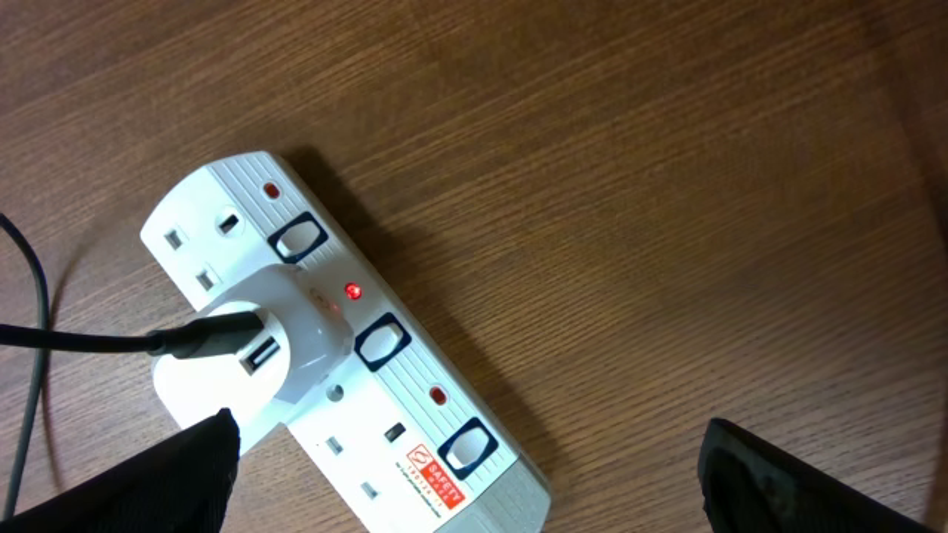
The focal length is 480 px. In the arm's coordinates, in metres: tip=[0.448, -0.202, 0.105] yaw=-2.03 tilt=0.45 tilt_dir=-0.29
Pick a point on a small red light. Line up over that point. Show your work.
Small red light: at (439, 397)
Spot straight below the gripper: (492, 348)
Gap right in the image ≈ -0.020 m
Gap up in the image ≈ -0.016 m
Image right, in the arm's axes = (cos(yaw), sin(yaw)) = (cos(-2.03), sin(-2.03)) = (-0.443, -0.896)
Image up, in the arm's axes = (-sin(yaw), cos(yaw)) = (0.896, -0.443)
Move = gap right * image right + gap up * image up = -0.020 * (-0.443, -0.896) + (-0.016) * (0.896, -0.443) = (-0.005, 0.025) m
Goal = tip + move = (0.448, -0.202) + (-0.005, 0.025) = (0.443, -0.177) m
Length of the move = sqrt((-0.005)^2 + 0.025^2) = 0.025 m
Lined up already (within 0.02 m)? 0.025 >= 0.02, so no
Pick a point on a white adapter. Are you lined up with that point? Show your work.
White adapter: at (344, 375)
Spot straight below the gripper: (492, 348)
Gap right in the image ≈ -0.057 m
Gap up in the image ≈ -0.008 m
Image right, in the arm's axes = (cos(yaw), sin(yaw)) = (cos(-2.03), sin(-2.03)) = (-0.443, -0.896)
Image up, in the arm's axes = (-sin(yaw), cos(yaw)) = (0.896, -0.443)
Move = gap right * image right + gap up * image up = -0.057 * (-0.443, -0.896) + (-0.008) * (0.896, -0.443) = (0.018, 0.055) m
Goal = tip + move = (0.448, -0.202) + (0.018, 0.055) = (0.466, -0.147) m
Length of the move = sqrt(0.018^2 + 0.055^2) = 0.058 m
Lined up (within 0.02 m)? 0.058 >= 0.02, so no
